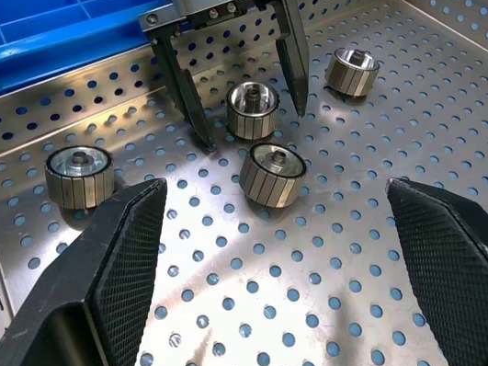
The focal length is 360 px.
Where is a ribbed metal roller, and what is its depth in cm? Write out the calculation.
Location: (252, 100)
Endpoints: (253, 82), (253, 139)
Size in pixels = 139 - 82 = 57 px
Real size ~ 3.9 cm
Depth = focal length * real size / size in pixels = 360 * 3.9 / 57 = 24.6 cm
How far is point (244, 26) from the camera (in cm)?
27.9
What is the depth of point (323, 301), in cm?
18.6
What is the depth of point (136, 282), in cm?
7.7
